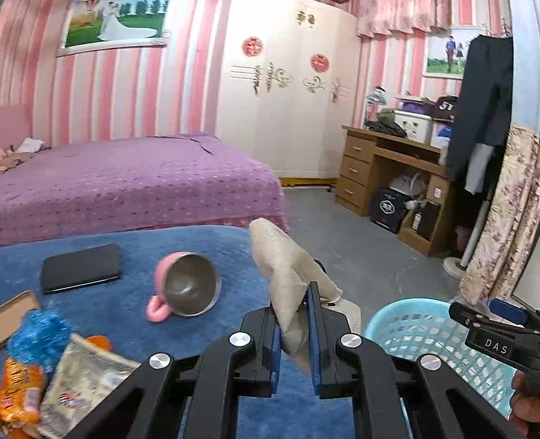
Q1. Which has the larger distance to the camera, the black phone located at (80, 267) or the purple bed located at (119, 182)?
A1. the purple bed

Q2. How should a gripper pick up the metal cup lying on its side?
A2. Grip it gently around its sides so that it doesn't roll away.

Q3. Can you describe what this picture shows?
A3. A black gripper holds a crumpled beige item above a blue surface with assorted small objects, in a bedroom with a purple-covered bed and a wooden desk.

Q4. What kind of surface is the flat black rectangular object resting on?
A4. A blue cloth-like surface

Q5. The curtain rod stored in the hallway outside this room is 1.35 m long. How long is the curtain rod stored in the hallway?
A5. 1.35 m

